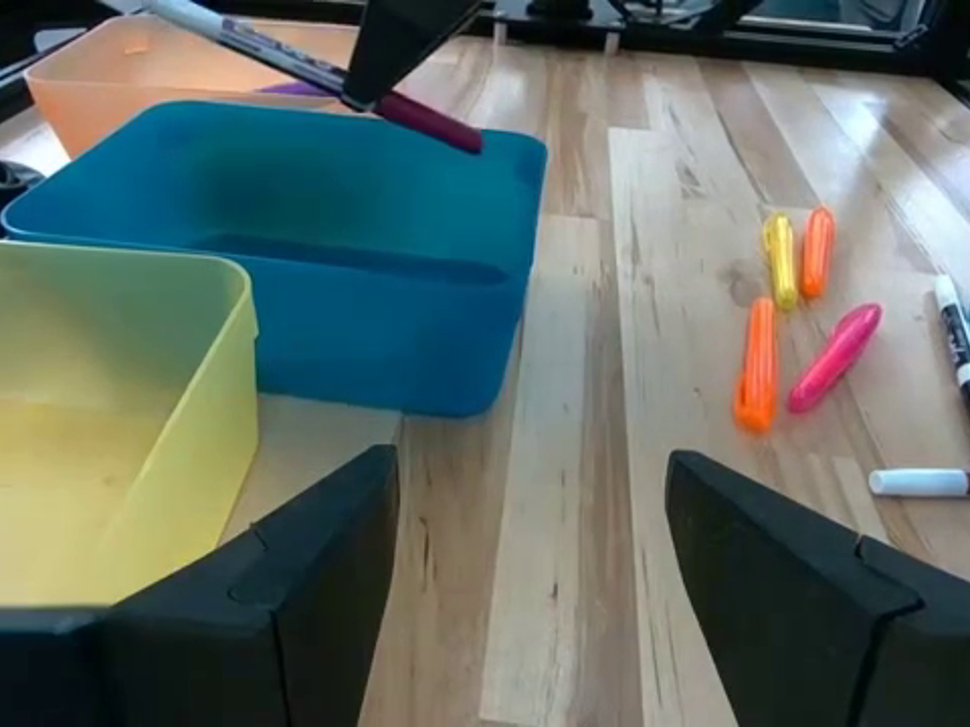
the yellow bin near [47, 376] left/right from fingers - 17.7 centimetres to the left
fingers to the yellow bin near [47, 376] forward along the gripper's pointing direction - 13.3 centimetres
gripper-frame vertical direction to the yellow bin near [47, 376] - down
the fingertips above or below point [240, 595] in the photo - above
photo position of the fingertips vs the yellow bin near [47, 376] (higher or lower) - lower
